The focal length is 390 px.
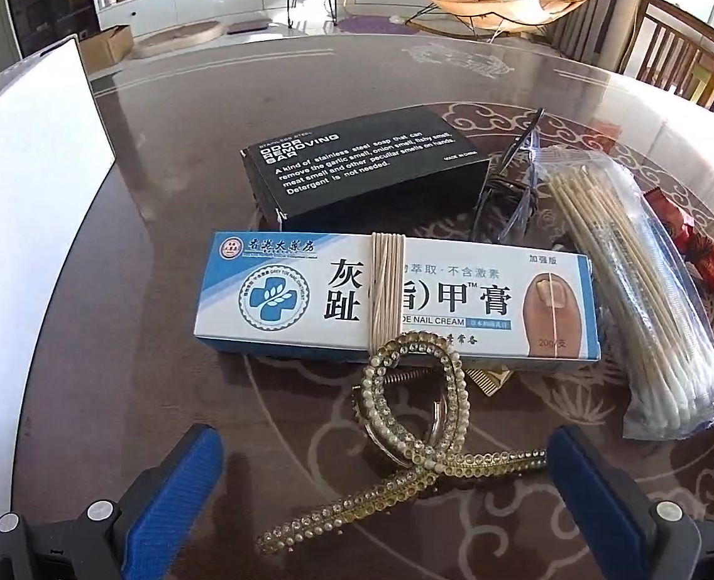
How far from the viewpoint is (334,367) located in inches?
5.74

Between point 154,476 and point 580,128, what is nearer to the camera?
point 154,476

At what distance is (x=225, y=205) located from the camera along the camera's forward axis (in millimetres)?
201

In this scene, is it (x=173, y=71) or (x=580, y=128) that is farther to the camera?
(x=173, y=71)

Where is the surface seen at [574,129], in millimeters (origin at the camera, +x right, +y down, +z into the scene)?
(184, -143, 276)

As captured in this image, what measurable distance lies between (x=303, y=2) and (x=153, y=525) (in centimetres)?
271.0

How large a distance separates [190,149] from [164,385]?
171 mm

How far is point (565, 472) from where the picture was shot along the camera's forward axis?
0.088 m

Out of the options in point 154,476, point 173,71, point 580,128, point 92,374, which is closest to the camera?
point 154,476

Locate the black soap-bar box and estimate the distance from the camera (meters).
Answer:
[367,164], 0.165 meters

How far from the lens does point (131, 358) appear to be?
0.146m

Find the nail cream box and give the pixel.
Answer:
(460, 284)

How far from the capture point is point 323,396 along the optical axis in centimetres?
13.9

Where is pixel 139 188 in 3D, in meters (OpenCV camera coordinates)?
(-0.139, -0.066, 0.214)

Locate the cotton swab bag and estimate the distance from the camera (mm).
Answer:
(643, 309), 127 mm

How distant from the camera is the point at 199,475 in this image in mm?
94

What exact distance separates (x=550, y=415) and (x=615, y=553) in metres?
0.083

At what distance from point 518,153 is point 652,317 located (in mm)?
152

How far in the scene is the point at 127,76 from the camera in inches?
14.01

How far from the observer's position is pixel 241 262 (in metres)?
0.138
